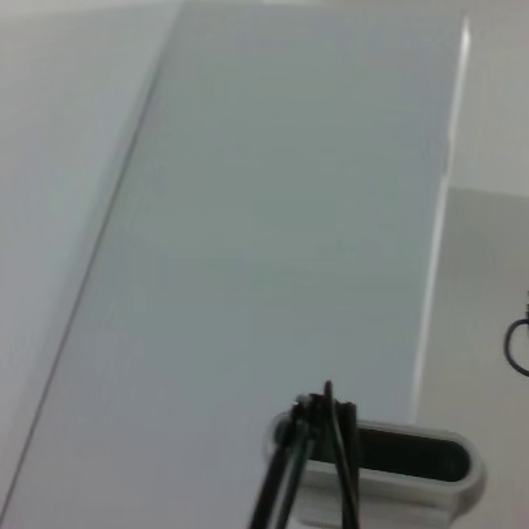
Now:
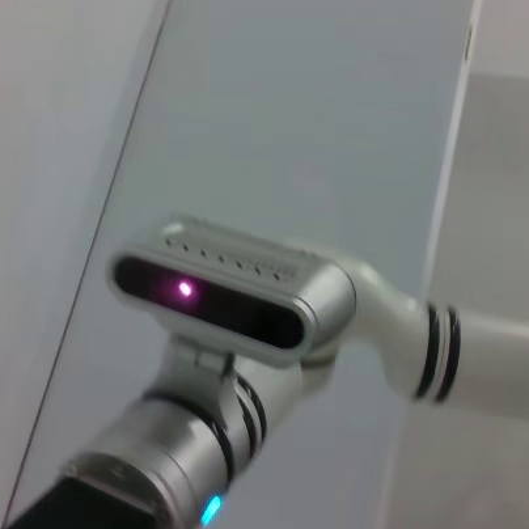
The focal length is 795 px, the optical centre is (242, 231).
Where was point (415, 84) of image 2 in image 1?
[396, 198]
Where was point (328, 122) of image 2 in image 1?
[307, 234]
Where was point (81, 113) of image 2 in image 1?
[50, 222]
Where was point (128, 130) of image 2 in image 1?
[98, 239]
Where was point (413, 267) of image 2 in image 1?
[399, 390]
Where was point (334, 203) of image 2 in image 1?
[315, 319]
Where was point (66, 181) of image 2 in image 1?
[30, 293]
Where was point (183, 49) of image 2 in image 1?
[158, 158]
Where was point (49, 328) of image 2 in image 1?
[3, 455]
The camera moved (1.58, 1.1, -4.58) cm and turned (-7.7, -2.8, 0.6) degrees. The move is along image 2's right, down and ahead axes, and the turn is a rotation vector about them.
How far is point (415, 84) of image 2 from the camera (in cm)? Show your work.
Match in image 1: (396, 198)
Lens distortion: small
With the camera's turn undone = (396, 198) rotated by (7.7, 2.8, -0.6) degrees = (438, 87)
Shift in x = 438 - 415 = 23 px
Pixels from centre = 438 - 242 = 196 px
Depth = (focal length * move right - pixels from centre * move ahead) / shift = (795 * 1.58 - 196 * (-4.58)) / 23 = (1256.1 - (-897.68)) / 23 = 2153.78 / 23 = 93.6 cm
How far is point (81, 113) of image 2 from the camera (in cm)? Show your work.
Match in image 1: (50, 222)
Lens distortion: small
With the camera's turn undone = (50, 222) rotated by (7.7, 2.8, -0.6) degrees = (88, 117)
Shift in x = 88 - 81 = 7 px, too small to triangulate
Depth by eye ~ 88.7 cm
